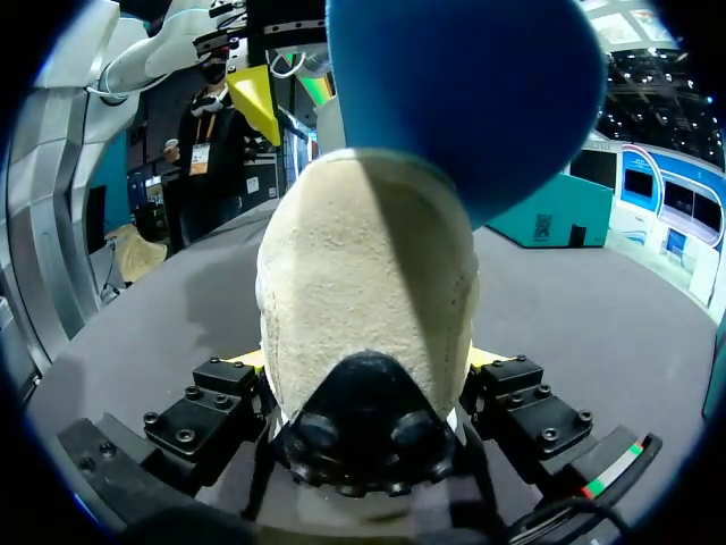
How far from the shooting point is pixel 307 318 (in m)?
0.051

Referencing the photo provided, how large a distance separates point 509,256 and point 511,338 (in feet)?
0.667

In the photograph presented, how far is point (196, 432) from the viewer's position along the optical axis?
0.125 feet

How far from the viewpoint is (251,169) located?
6.571 ft

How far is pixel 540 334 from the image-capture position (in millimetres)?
155

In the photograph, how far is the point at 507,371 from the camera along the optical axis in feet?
0.220

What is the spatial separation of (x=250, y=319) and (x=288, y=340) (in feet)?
0.520

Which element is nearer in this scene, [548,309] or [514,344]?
[514,344]

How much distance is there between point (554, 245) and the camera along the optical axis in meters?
0.349

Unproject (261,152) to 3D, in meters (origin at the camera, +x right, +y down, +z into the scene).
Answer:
(-1.097, -1.113, 2.128)

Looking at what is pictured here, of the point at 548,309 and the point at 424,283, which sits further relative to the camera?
the point at 548,309

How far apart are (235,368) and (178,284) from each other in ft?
0.829

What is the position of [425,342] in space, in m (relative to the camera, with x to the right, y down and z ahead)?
(0.013, 0.019, 0.053)

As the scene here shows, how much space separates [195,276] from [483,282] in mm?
355

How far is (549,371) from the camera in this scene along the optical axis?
0.386 feet

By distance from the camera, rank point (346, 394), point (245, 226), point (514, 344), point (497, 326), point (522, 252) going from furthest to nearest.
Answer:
1. point (245, 226)
2. point (522, 252)
3. point (497, 326)
4. point (514, 344)
5. point (346, 394)

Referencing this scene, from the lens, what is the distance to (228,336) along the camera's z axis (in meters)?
0.161

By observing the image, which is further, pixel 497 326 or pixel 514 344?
pixel 497 326

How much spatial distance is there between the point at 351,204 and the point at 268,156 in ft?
8.997

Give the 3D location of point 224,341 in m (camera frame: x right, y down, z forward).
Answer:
(-0.111, 0.062, 0.155)

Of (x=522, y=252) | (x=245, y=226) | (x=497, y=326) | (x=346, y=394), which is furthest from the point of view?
(x=245, y=226)

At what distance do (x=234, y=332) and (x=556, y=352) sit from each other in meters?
0.256

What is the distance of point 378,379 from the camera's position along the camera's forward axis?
0.048 m
